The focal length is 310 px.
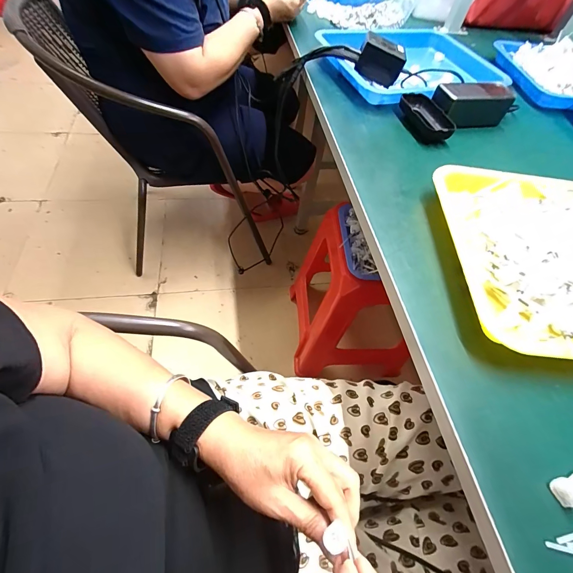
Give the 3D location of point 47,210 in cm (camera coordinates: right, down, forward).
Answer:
(-99.5, -31.8, 129.4)

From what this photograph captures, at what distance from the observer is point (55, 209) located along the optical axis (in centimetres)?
130.2

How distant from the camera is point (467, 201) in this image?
0.391 metres

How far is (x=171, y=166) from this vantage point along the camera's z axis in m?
0.896

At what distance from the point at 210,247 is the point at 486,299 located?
41.63 inches

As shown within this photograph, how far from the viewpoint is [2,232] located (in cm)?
122.0

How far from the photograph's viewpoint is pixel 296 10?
0.719 metres

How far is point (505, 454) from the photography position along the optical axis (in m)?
0.246

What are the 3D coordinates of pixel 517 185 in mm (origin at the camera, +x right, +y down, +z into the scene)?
(298, -131, 400)

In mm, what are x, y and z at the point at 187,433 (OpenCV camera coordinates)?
(-88, 130, 274)

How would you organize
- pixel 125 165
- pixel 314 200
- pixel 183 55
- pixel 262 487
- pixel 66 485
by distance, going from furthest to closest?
pixel 125 165 → pixel 314 200 → pixel 183 55 → pixel 262 487 → pixel 66 485

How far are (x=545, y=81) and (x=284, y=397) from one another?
0.828 meters

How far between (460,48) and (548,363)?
2.590 feet

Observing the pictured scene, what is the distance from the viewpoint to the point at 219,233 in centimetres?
135.7

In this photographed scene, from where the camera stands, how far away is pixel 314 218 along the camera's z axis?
133.0 centimetres

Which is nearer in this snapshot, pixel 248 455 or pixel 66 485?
pixel 66 485

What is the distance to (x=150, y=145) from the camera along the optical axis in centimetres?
84.0

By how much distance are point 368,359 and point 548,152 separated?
0.602 metres

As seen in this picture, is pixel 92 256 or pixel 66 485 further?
pixel 92 256

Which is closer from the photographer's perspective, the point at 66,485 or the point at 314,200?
the point at 66,485

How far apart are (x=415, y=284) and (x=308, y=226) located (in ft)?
3.403

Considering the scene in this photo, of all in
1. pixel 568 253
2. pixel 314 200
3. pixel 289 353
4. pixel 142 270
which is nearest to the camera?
pixel 568 253

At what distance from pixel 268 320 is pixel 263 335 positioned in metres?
0.064
